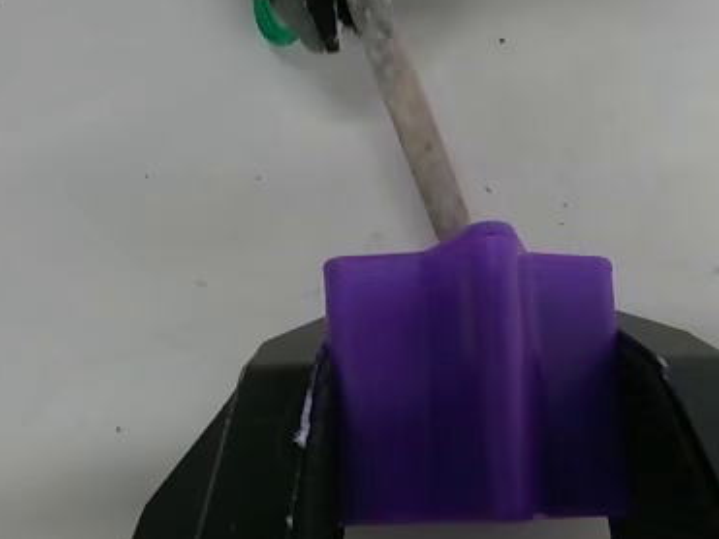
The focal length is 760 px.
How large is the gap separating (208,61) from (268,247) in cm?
3.0

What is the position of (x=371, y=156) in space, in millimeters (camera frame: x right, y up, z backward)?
(2, 16, -108)

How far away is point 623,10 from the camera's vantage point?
112mm

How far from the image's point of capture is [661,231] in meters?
0.103

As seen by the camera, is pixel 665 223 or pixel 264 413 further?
pixel 665 223

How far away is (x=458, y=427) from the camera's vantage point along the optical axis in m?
0.077

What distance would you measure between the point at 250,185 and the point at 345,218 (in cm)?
1.5

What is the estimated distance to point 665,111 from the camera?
0.354 ft

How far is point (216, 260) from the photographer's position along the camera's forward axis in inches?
4.20

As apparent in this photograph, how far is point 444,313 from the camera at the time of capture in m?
0.080

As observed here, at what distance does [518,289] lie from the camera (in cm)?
7.8

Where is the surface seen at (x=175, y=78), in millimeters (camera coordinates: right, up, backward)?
(-27, 28, -114)

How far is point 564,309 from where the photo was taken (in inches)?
3.19

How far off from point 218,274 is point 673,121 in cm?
6.9

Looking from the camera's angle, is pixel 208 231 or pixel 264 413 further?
pixel 208 231

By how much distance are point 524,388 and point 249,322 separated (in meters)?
0.042

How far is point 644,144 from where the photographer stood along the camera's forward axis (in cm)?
10.7

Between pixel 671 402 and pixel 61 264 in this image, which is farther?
pixel 61 264

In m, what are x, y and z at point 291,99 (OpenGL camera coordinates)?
(-0.010, 0.025, -0.111)

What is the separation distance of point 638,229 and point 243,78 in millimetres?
61

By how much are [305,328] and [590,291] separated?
0.034 meters
